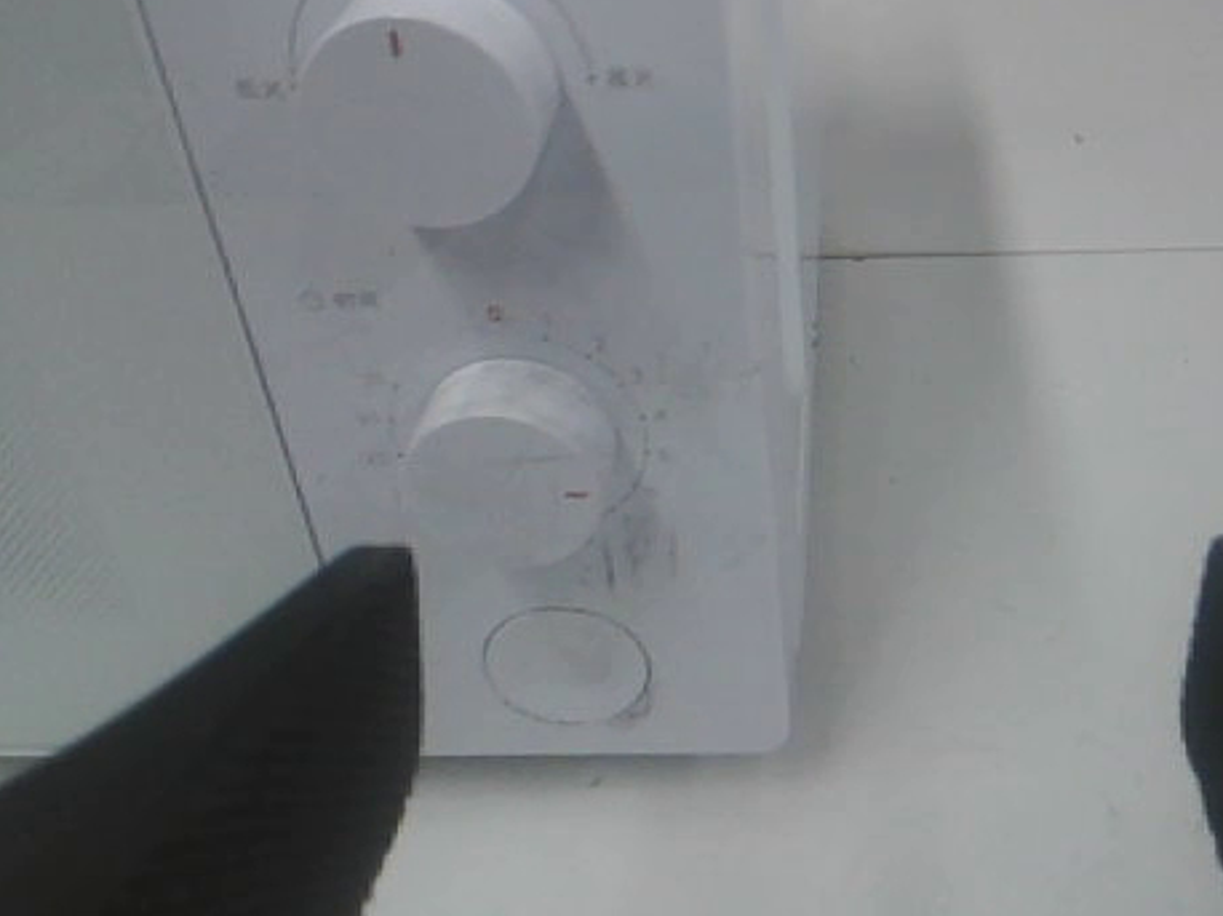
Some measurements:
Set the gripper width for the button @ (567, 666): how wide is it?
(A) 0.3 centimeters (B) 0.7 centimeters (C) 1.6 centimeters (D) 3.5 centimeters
D
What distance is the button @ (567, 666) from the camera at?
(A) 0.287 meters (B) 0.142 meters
A
